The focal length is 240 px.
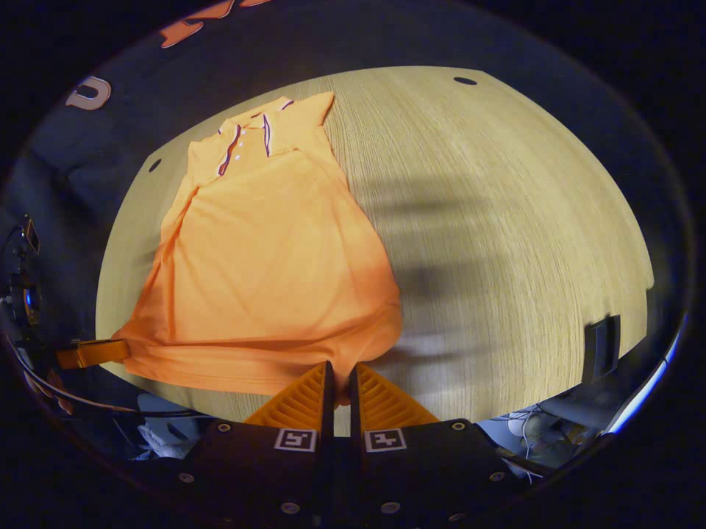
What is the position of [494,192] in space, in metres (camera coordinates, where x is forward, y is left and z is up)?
(0.211, -0.154, 0.088)

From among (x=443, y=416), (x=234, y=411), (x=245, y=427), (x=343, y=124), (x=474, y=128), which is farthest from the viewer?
(x=343, y=124)

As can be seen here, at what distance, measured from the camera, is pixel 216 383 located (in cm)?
19.0

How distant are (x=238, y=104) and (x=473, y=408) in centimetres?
81.8

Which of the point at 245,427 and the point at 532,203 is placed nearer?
the point at 245,427

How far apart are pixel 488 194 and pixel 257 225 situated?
0.26 m

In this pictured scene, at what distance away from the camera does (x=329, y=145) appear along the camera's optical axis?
275 mm

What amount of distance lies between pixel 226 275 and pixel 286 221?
0.10m

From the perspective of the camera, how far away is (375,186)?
24.0 cm

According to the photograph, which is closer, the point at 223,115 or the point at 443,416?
the point at 443,416

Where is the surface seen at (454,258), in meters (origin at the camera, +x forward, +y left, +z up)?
(0.198, -0.091, 0.006)

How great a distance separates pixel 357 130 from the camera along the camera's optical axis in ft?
0.93

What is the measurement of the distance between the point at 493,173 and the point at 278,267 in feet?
0.88

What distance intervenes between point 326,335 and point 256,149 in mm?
326

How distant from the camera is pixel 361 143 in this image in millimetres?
271

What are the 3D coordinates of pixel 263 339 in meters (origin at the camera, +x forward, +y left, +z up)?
(0.200, 0.083, -0.081)

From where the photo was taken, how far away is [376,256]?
0.21 meters

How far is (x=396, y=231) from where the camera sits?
0.713 feet

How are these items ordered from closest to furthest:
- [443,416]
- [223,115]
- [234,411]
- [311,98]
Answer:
[443,416] < [234,411] < [311,98] < [223,115]

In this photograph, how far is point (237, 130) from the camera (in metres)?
0.34

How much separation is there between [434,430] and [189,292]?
289mm

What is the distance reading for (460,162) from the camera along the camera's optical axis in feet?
0.76
